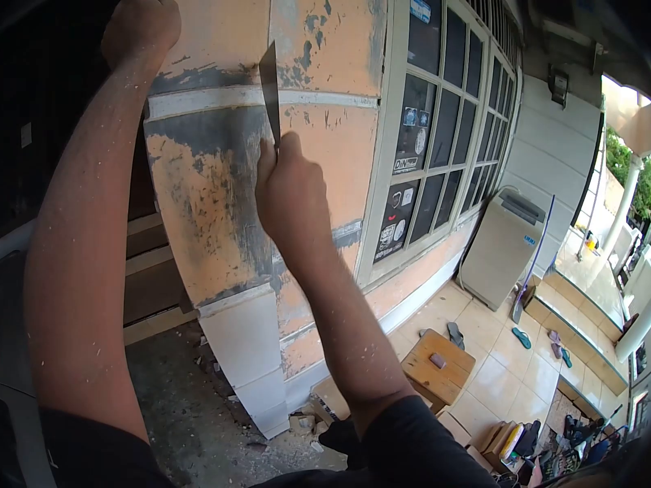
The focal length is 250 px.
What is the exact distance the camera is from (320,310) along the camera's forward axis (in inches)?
10.05

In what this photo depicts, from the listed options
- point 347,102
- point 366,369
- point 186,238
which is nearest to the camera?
point 366,369

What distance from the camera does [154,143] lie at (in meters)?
0.22

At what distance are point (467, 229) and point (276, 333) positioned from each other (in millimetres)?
1647

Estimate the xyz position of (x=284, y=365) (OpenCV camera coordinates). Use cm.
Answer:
(-14.5, 45.1, 83.7)

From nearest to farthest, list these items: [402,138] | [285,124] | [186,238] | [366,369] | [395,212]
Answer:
[366,369] → [186,238] → [285,124] → [402,138] → [395,212]

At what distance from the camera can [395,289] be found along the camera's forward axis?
1155 mm

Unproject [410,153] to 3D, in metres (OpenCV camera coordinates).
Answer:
(0.268, -0.283, 0.712)

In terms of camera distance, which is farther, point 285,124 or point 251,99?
point 285,124

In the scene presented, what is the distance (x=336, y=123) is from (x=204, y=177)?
0.29 meters

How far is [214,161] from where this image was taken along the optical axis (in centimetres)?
28.1

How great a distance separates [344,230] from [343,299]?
41.7cm

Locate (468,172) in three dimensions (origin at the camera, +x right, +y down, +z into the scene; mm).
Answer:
(751, -372, 1113)

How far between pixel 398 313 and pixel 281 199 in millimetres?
1394

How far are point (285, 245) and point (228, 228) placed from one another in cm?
15.0

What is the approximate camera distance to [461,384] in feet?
2.59

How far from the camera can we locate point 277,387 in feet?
2.41

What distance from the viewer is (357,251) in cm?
74.7

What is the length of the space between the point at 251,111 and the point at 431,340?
108.1 cm

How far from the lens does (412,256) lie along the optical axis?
1101mm

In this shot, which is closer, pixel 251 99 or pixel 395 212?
pixel 251 99

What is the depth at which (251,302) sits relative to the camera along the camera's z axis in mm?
457

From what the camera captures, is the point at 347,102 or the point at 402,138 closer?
the point at 347,102
